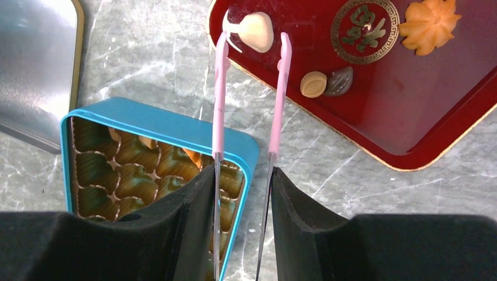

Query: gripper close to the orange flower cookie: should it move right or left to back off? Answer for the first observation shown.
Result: Left.
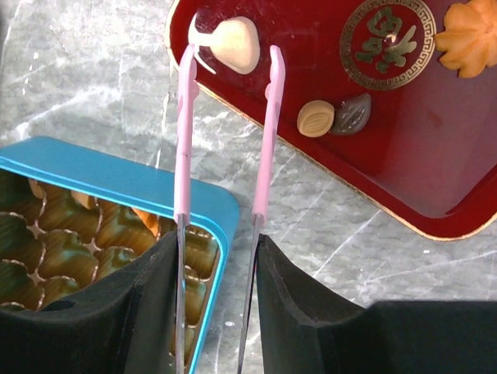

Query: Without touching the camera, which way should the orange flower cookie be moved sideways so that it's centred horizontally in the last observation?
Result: Left.
